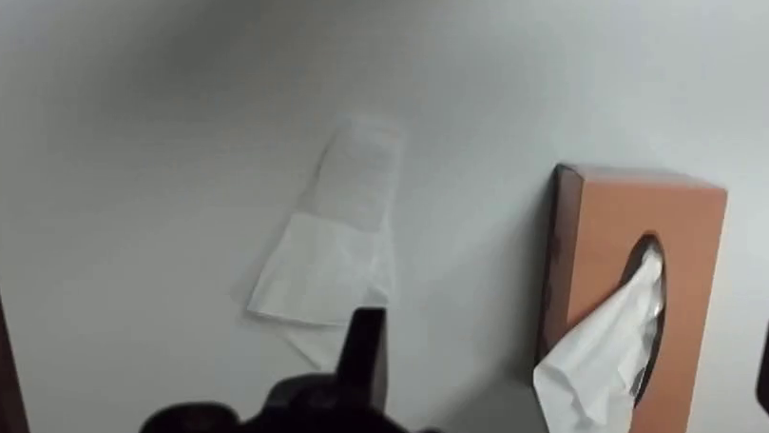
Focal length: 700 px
[request] narrower than 300 mm, the white tissue at (326,277)? Return a boolean.
[reply] true
[request] farther from camera: the box at (618,206) or the white tissue at (326,277)?
[reply] the white tissue
[request] Sanity check: how long is the white tissue at (326,277) really (millimetres)?
[reply] 228 mm
